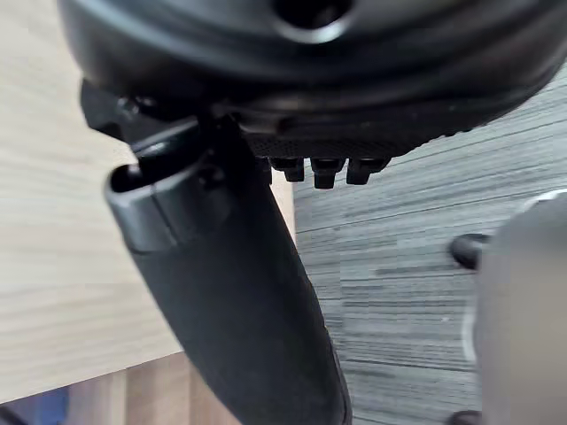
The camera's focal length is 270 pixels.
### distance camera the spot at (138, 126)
2.0 inches.

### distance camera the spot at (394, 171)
24.5 inches.

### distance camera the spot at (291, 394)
2.7 inches.

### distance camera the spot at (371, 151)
3.0 inches.

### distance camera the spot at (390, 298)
23.5 inches.

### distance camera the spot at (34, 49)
11.0 inches.

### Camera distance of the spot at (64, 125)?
11.7 inches.

